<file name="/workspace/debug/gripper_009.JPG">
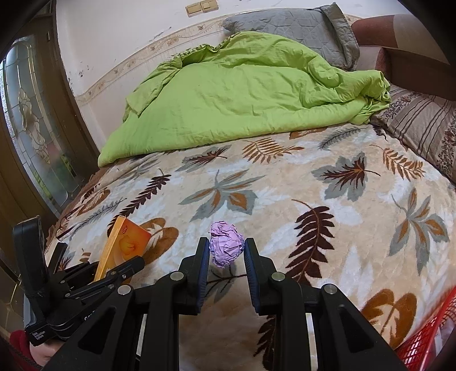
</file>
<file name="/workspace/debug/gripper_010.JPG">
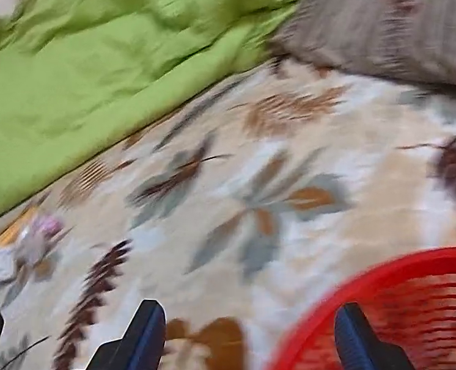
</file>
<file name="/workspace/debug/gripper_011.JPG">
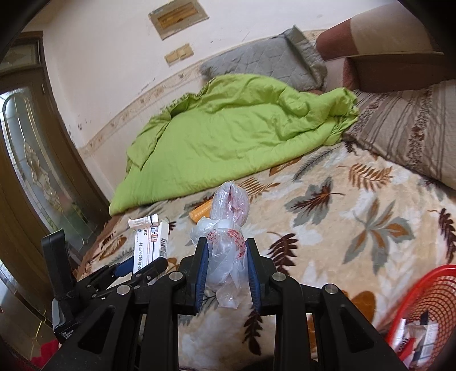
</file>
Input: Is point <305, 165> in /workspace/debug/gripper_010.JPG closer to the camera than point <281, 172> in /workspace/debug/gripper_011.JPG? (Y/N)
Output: Y
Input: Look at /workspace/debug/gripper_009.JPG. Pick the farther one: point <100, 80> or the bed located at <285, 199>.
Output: point <100, 80>
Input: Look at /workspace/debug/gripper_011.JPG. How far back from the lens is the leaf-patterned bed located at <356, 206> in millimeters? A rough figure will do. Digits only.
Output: 298
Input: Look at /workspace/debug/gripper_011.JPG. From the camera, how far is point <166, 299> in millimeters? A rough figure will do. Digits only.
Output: 61
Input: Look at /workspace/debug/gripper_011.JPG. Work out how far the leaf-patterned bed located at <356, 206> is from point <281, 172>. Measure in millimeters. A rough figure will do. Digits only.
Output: 293
